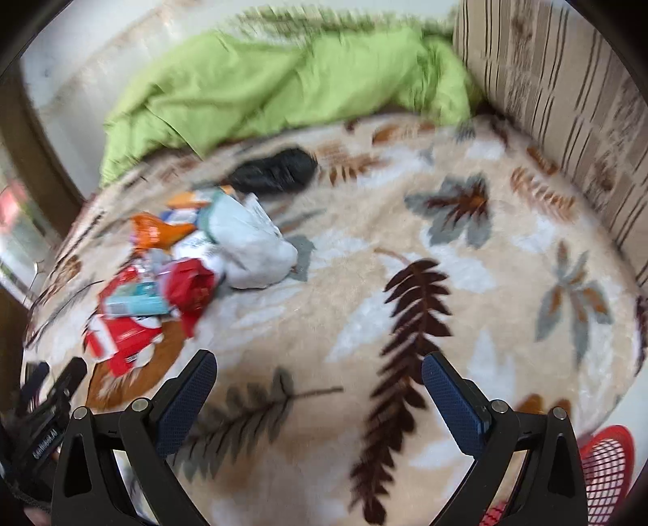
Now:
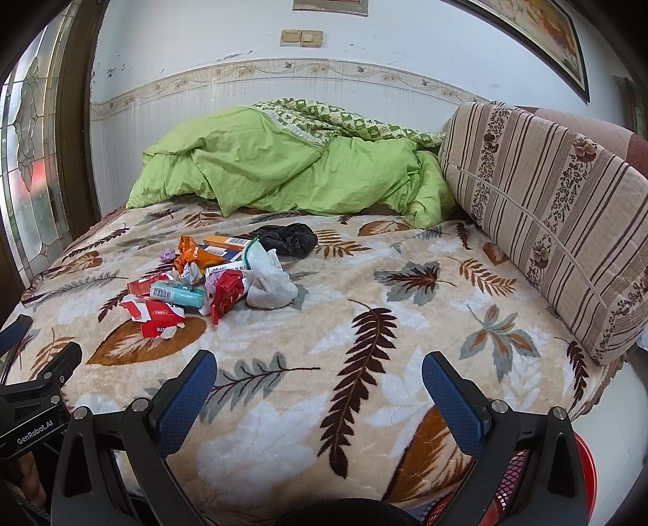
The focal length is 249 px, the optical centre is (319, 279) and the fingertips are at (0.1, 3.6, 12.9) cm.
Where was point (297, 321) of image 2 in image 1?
[302, 303]
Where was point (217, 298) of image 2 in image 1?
[181, 302]
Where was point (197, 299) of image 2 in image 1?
[160, 303]
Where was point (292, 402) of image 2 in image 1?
[309, 447]
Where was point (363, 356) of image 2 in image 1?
[406, 357]
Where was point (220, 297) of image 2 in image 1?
[184, 300]
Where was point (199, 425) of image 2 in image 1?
[203, 479]
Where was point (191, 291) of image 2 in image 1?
[152, 295]
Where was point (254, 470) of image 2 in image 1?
out of view
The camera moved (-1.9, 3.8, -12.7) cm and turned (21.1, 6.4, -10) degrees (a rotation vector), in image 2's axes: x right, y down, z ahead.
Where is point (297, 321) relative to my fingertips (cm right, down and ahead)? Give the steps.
Same point in image 1: (302, 303)
Lens distortion: small
Corrected for the turn = (302, 303) rotated by (-21.1, -6.4, 10) degrees = (257, 398)
Shift in y = 398 - 321 = 77 px
Pixels from centre = 398 - 279 = 119 px
Depth = (focal length * move down - pixels from centre * move ahead) / shift = (249 * 3.8 - 119 * (-12.7)) / 77 = (946.2 - (-1511.3)) / 77 = 2457.5 / 77 = 31.9 cm
Right of the camera = (x - centre x) * depth / focal length = (297 - 319) * 31.9 / 249 = -2.8 cm
Down from the camera = (y - centre y) * depth / focal length = (321 - 279) * 31.9 / 249 = 5.4 cm
From the fingertips = (right, down, depth) - fingertips = (-2.8, 5.4, 31.9) - (0.1, 3.6, 12.9) = (-2.9, 1.8, 19.0) cm
Is that point where the fingertips would close? no
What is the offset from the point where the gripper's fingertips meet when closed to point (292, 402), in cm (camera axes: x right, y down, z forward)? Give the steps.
Same point in image 1: (309, 447)
Lens distortion: too large to triangulate
Estimated depth: about 21.7 cm
Right of the camera: about -2.6 cm
Down from the camera: about 11.8 cm
From the fingertips = (right, down, depth) - fingertips = (-2.6, 11.8, 21.7) - (0.1, 3.6, 12.9) = (-2.7, 8.2, 8.8) cm
Is that point where the fingertips would close? no
